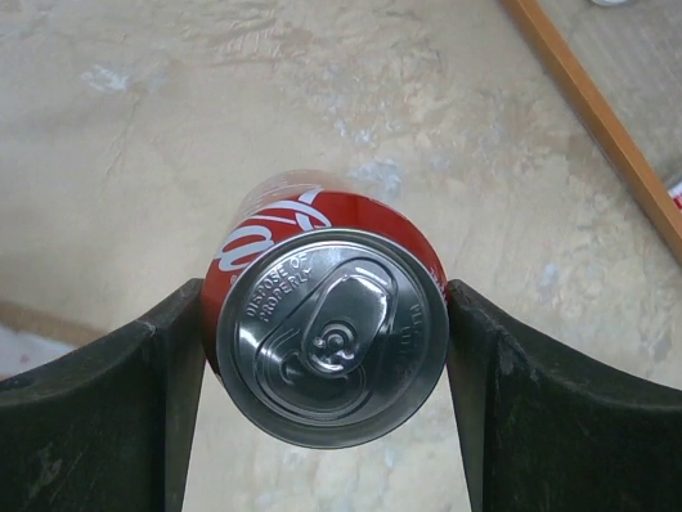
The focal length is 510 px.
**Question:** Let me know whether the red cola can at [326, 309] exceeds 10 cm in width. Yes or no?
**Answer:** no

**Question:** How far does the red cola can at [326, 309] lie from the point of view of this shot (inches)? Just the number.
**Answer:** 4.6

